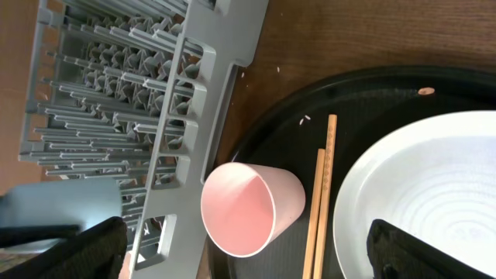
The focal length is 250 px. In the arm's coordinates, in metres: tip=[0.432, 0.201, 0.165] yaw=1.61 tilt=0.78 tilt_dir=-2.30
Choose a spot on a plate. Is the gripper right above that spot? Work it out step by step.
Plate: at (419, 184)
Where the gripper would land: (347, 191)
Gap right in the image ≈ 0.051 m
Gap up in the image ≈ 0.008 m
Image right, in the arm's axes = (cos(yaw), sin(yaw)) = (cos(1.61), sin(1.61)) = (-0.039, 0.999)
Image up, in the arm's axes = (-sin(yaw), cos(yaw)) = (-0.999, -0.039)
Move = gap right × image right + gap up × image up = 0.051 × (-0.039, 0.999) + 0.008 × (-0.999, -0.039) = (-0.010, 0.051) m
Goal = tip + move = (0.432, 0.201) + (-0.010, 0.051) = (0.422, 0.252) m
Length of the move = √((-0.010)² + 0.051²) = 0.052 m
Lined up (within 0.02 m)? 0.052 ≥ 0.02, so no
